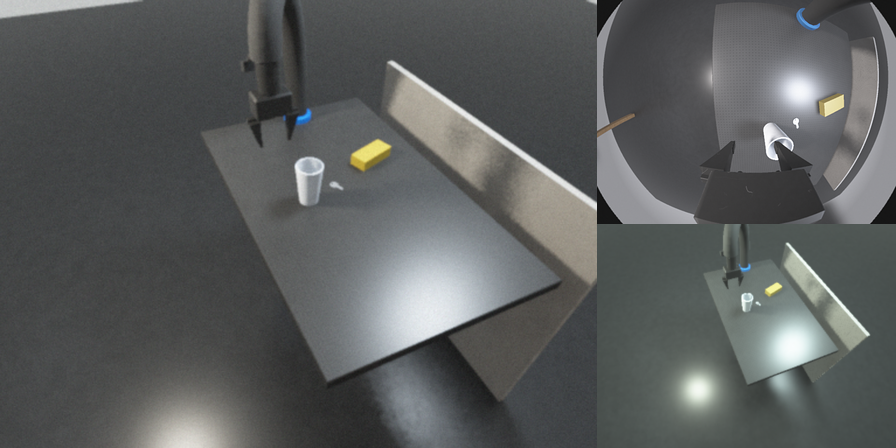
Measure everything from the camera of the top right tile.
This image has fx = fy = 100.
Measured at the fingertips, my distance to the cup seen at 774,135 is 9 cm.
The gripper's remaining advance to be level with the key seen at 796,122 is 16 cm.
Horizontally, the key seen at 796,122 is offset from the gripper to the right.
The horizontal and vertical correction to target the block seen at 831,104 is 28 cm right and 4 cm up.
